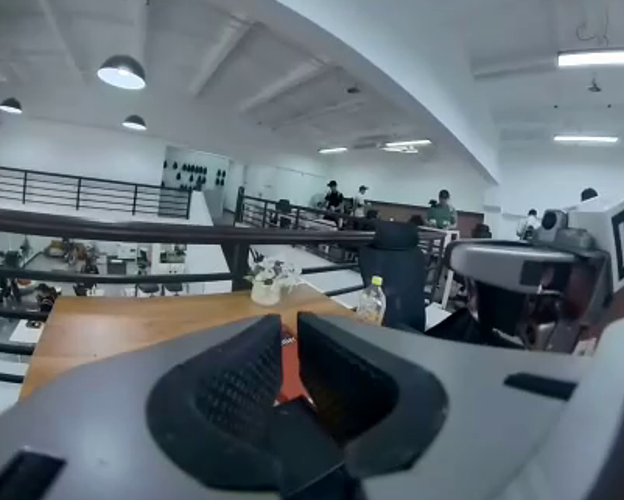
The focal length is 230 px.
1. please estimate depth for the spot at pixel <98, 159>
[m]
Approximately 4.38 metres.
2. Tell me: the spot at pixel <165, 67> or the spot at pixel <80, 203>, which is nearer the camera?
The spot at pixel <165, 67>.
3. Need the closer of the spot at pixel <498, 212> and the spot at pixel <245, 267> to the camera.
The spot at pixel <245, 267>.
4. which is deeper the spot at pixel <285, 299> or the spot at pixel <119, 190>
The spot at pixel <119, 190>.
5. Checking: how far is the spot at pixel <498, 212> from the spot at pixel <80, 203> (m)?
Approximately 10.06 metres.
